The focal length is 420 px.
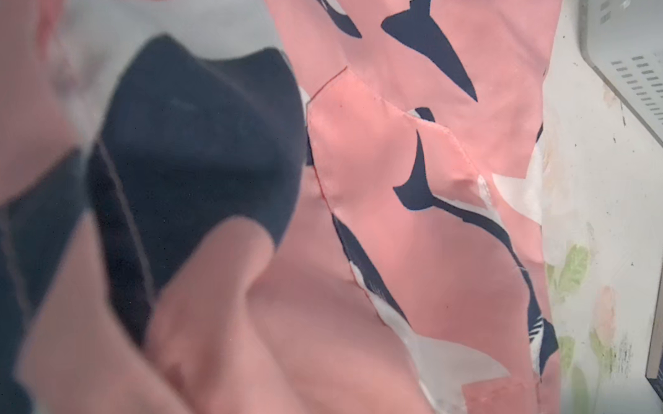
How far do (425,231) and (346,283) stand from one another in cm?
5.1

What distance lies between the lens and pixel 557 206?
1.023ft

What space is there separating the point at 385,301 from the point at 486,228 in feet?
0.230

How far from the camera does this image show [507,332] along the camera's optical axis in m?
0.185

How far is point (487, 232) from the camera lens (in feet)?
0.658

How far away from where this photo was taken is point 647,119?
41.7 centimetres

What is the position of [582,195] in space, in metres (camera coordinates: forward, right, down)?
(0.339, 0.198, -0.006)

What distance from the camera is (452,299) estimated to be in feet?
0.597

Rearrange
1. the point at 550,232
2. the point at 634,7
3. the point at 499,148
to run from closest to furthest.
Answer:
the point at 499,148, the point at 550,232, the point at 634,7

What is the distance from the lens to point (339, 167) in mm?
164

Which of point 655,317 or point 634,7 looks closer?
point 634,7

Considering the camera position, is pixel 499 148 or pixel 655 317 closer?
pixel 499 148

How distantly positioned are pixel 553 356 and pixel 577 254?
0.112 meters

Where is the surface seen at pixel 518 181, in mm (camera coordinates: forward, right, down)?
(258, 113, -12)

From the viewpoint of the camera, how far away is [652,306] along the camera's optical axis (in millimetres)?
407

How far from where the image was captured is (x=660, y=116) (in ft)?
1.335

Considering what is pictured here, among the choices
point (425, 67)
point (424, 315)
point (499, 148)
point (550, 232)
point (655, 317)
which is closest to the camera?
point (424, 315)

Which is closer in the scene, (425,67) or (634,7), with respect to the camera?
(425,67)

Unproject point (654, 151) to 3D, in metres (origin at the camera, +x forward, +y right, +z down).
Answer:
(0.450, 0.334, -0.050)

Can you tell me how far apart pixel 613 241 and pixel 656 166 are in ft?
0.461

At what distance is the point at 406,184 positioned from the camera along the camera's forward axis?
0.183 meters

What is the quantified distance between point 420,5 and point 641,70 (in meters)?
0.251

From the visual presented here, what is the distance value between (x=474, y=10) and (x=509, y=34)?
27 mm
